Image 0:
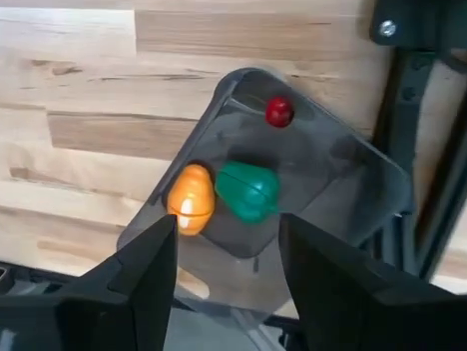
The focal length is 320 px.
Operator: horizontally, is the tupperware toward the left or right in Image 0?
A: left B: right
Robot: B
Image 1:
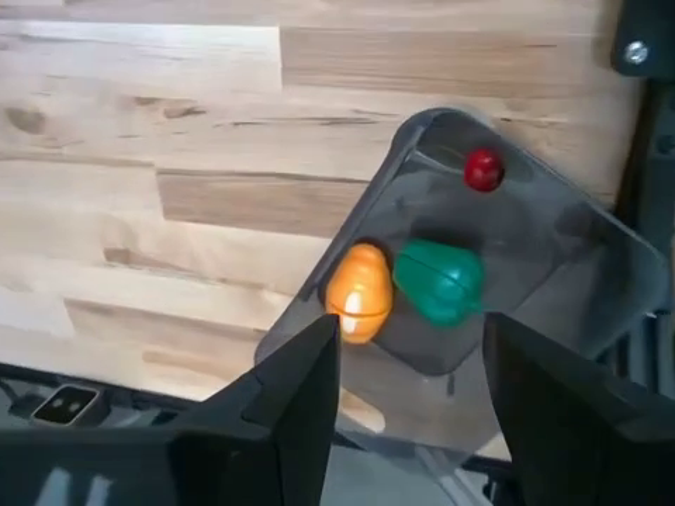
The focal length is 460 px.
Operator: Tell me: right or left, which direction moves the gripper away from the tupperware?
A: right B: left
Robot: B
